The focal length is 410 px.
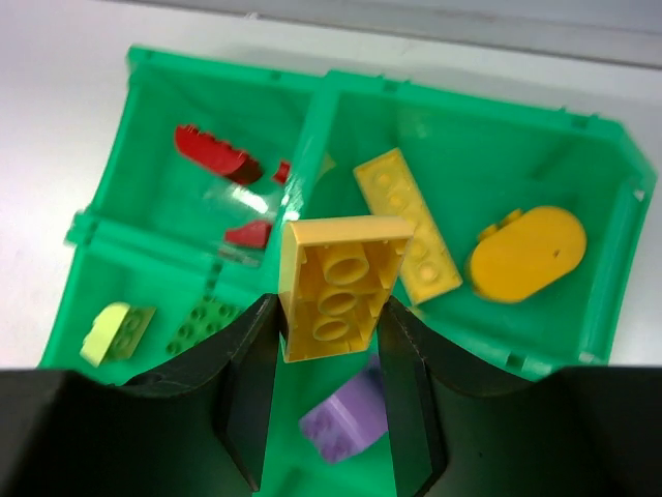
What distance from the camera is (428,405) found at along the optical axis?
6.5 cm

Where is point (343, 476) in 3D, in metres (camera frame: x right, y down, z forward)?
(0.011, 0.148, 0.260)

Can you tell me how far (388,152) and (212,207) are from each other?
0.460 ft

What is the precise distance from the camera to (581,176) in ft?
0.728

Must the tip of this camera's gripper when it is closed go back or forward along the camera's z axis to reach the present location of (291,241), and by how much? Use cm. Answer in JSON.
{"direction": "back", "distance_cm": 4.1}

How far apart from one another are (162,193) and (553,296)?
0.947 feet

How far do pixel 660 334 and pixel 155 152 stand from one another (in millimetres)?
359

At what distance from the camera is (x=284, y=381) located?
10.38 inches

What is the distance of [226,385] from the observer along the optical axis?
0.073m

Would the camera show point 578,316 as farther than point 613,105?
No

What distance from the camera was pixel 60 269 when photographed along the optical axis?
1.138 ft

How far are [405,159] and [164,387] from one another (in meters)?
0.240

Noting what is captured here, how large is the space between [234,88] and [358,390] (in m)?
0.189

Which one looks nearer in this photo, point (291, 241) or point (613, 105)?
point (291, 241)

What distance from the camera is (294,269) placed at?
0.109m

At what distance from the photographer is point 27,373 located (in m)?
0.035

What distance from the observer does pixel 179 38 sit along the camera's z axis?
34.3 cm

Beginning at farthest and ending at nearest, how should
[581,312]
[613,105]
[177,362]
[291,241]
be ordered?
[613,105] > [581,312] > [291,241] > [177,362]

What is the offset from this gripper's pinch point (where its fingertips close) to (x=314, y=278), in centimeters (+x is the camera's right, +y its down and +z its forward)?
(-0.4, -1.2, -3.3)

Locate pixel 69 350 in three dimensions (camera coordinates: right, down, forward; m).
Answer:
(-0.187, 0.075, 0.293)

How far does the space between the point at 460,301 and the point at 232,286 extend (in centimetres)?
14.1

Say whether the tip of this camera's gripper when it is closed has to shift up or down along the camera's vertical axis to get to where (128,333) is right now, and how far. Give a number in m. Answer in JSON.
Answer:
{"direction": "down", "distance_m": 0.044}

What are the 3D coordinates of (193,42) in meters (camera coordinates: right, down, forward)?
(-0.112, -0.170, 0.338)

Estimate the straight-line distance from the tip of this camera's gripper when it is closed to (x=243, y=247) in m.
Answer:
0.156

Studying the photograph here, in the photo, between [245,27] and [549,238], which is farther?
[245,27]

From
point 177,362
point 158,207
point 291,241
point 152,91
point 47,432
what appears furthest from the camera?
point 158,207

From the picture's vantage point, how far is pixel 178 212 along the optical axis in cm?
32.1
